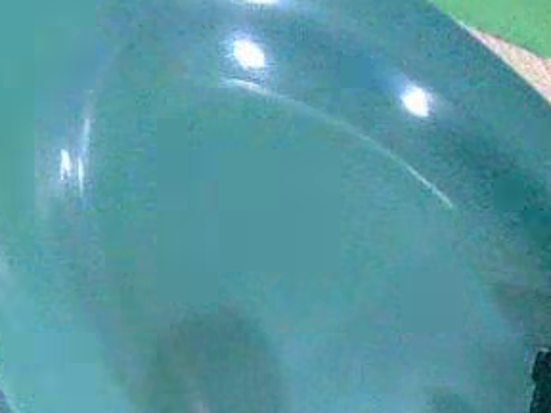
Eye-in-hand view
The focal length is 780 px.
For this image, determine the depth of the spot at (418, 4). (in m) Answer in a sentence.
The distance from the camera to the spot at (418, 4) comes out to 0.239 meters.
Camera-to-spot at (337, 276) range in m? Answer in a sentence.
The range from the camera to the spot at (337, 276) is 0.167 meters.
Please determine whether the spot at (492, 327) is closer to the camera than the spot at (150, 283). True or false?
false
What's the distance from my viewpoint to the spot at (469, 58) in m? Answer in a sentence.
The depth of the spot at (469, 58) is 0.245 meters.
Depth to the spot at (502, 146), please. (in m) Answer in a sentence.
The estimated depth of the spot at (502, 146) from the camera is 0.244 meters.
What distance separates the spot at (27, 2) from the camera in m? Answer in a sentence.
Seen from the camera, the spot at (27, 2) lies at a depth of 0.128 meters.
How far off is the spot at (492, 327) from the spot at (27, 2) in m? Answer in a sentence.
Measured point to point, the spot at (27, 2) and the spot at (492, 327) are 0.132 meters apart.
